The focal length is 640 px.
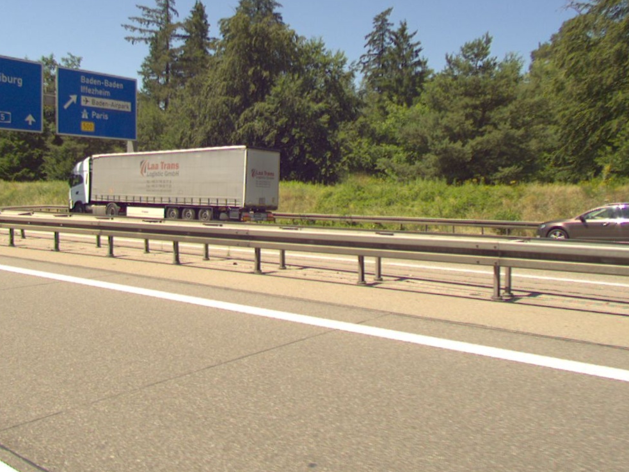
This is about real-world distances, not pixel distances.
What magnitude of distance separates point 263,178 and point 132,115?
770 inches

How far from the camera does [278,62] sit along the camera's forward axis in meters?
60.1

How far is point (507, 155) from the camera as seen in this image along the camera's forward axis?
4040 centimetres

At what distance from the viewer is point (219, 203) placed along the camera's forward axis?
105 ft

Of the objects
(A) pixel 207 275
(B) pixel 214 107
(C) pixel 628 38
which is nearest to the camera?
(A) pixel 207 275

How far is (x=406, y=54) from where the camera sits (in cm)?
6385

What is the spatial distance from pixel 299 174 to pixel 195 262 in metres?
19.4

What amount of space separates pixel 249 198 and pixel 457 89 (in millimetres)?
17009

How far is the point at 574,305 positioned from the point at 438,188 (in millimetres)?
26209

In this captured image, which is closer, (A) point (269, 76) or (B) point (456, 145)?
(B) point (456, 145)

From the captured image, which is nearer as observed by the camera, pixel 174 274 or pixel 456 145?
pixel 174 274

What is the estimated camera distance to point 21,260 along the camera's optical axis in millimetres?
12317

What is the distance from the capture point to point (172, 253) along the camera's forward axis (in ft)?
46.5

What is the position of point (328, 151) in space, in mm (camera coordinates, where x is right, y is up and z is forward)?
(1214, 7639, 59399)

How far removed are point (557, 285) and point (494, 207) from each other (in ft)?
71.9

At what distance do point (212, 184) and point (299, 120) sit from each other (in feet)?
82.6

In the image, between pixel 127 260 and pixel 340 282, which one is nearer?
pixel 340 282

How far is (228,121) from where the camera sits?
57.5m

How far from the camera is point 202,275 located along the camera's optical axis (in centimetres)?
1047

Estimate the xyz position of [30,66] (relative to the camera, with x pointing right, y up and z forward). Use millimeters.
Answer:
(-18244, 10538, 38594)

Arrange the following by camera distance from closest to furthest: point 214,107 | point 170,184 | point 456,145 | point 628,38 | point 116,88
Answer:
point 170,184 → point 456,145 → point 628,38 → point 116,88 → point 214,107

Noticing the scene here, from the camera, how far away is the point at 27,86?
38444 millimetres

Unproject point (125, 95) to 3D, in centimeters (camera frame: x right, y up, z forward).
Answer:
(-1380, 988, 4473)
